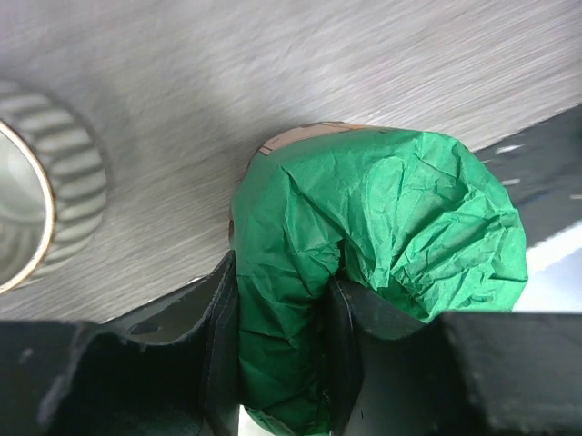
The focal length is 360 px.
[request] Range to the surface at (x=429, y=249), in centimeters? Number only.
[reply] 11.0
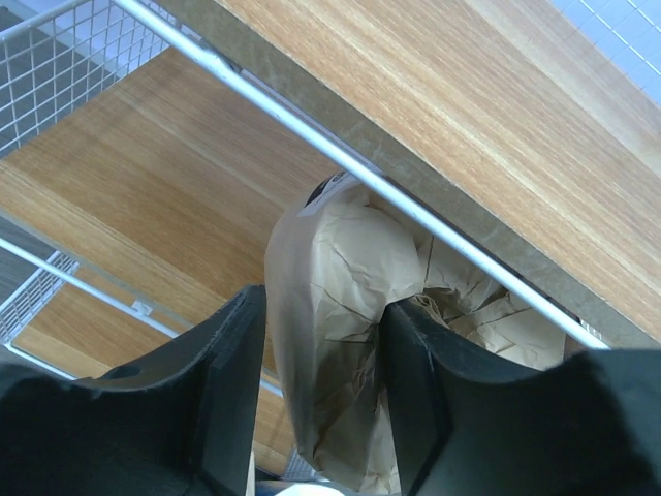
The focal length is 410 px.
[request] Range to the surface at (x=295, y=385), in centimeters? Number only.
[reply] 13.1
